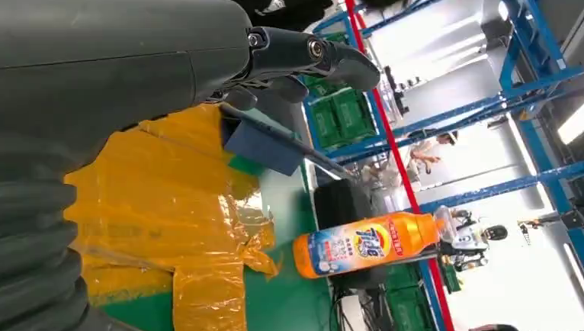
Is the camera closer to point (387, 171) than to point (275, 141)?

no

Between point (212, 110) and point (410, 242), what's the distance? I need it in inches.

roughly 15.9 in

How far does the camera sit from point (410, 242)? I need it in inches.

roughly 22.1 in

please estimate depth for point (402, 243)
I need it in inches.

roughly 22.2 in

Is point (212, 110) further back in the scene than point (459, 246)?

no

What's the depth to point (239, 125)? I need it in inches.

roughly 20.6 in

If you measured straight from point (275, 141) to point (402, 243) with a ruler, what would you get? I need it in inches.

roughly 11.4 in

